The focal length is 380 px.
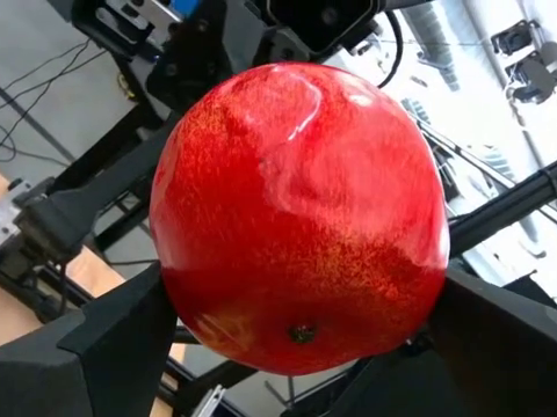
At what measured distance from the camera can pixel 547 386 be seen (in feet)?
0.208

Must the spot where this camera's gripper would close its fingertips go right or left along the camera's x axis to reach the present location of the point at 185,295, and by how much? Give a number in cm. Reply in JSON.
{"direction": "left", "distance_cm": 2.6}

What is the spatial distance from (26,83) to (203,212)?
2.749 m

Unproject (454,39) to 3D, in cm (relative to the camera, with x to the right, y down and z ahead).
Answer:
(174.2, -167.8, 380.1)

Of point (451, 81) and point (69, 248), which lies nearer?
point (69, 248)

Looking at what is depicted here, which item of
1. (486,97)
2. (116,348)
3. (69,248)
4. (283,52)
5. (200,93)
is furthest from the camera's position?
(486,97)

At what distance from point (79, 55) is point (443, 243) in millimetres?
3599

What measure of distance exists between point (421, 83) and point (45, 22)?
12.404 ft

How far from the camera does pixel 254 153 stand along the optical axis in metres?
0.075

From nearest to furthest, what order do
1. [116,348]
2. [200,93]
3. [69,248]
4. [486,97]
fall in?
[116,348], [200,93], [69,248], [486,97]

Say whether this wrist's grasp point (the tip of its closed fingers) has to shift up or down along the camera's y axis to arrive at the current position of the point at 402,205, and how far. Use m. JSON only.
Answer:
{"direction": "up", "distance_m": 0.021}

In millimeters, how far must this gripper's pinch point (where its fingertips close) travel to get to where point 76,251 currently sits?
484

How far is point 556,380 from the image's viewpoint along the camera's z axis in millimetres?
62

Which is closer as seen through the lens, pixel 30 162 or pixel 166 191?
pixel 166 191

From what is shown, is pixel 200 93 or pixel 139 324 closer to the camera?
pixel 139 324

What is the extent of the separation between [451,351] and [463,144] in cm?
470.1

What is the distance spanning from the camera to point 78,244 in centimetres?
49.7

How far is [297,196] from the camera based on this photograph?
0.240 feet

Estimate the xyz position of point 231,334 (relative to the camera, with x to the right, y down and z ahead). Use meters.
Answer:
(-0.011, 0.028, 0.084)

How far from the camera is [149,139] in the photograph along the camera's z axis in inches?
20.80

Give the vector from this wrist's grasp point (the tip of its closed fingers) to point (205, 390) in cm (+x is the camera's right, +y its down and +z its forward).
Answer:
(-13.0, 29.4, 52.6)

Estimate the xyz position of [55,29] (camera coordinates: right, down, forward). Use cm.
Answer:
(-180.6, -144.9, 293.9)

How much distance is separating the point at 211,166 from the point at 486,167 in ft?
14.699

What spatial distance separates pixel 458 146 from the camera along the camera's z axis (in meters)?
4.172

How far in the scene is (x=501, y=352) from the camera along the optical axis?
0.073 metres

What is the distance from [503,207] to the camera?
1.694 feet

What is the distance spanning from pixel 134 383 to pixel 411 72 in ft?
16.021
